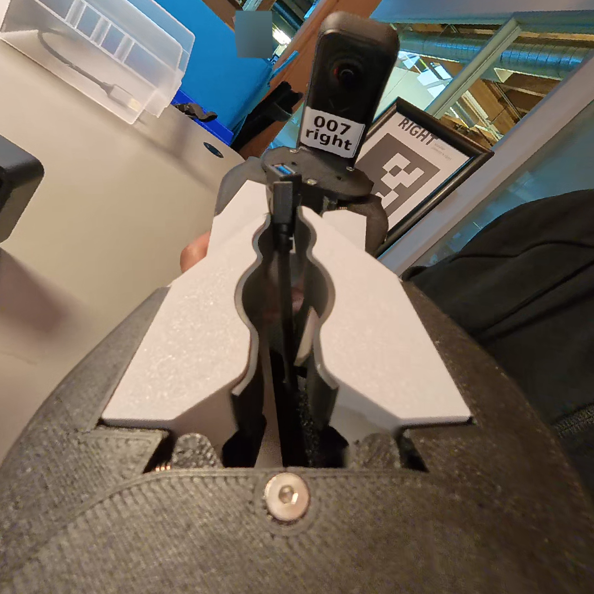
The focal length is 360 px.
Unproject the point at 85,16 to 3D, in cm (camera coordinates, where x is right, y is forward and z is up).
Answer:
(-19.8, 30.0, 26.2)

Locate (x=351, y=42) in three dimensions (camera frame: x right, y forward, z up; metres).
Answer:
(0.028, 0.174, 0.134)

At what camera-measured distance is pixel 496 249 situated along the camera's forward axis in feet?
1.107

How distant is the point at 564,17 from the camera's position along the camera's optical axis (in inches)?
85.17

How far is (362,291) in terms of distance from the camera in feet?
0.308

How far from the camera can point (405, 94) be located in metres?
3.499

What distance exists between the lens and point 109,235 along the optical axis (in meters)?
0.232

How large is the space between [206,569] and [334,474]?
20mm

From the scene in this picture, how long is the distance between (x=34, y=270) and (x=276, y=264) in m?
0.127

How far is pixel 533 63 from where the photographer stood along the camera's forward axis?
318.7 centimetres

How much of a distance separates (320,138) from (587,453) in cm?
23.6

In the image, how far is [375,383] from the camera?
0.242 feet

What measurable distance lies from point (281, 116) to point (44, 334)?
47.57 inches

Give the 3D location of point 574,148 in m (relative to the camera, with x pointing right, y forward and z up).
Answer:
(1.437, 1.840, 0.783)

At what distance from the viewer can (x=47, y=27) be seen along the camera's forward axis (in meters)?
0.304

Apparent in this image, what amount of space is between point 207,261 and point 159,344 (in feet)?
0.103

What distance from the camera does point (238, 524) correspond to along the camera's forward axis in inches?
2.04
